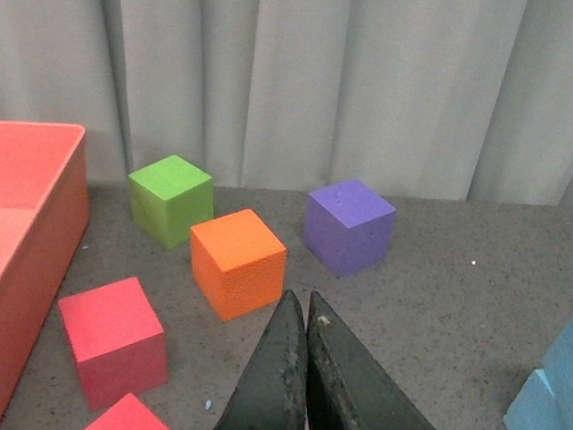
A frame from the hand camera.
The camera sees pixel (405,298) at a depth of 48.3 centimetres.
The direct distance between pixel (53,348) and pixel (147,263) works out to 12.1 centimetres.
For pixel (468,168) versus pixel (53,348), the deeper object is pixel (468,168).
